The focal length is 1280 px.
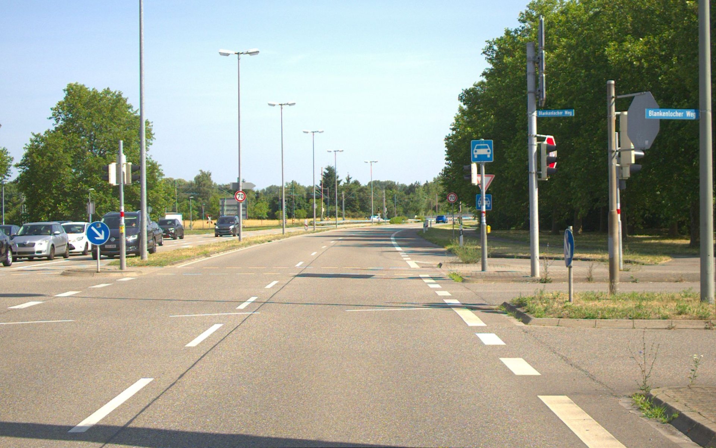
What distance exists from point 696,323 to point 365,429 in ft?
30.0

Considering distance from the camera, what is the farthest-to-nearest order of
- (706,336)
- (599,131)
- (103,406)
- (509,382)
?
(599,131)
(706,336)
(509,382)
(103,406)

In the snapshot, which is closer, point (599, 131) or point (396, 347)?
point (396, 347)

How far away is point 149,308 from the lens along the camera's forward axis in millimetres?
20967

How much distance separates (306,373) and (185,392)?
186cm

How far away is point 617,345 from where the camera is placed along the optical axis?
609 inches

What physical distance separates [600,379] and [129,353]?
530cm

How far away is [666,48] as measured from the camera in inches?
2323

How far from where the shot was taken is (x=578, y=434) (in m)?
9.15

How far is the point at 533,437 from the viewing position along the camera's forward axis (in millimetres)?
9090

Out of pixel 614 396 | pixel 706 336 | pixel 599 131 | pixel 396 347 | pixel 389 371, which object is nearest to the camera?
pixel 614 396

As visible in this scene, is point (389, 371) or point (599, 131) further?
point (599, 131)

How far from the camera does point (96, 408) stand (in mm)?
10148

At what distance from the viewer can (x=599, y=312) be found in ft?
59.5

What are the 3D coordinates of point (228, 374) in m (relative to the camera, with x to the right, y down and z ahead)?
(-1.24, 1.51, 12.54)

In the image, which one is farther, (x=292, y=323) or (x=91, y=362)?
(x=292, y=323)

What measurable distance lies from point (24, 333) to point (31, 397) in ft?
19.5

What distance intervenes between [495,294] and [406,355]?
1055 centimetres

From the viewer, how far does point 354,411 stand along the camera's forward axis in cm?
1016

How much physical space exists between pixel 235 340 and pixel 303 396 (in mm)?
4885

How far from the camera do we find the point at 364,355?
1417 centimetres

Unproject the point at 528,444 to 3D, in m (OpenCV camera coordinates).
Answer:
(1.19, 1.54, 8.79)

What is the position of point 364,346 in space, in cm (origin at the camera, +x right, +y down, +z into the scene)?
(10, 150, 1529)
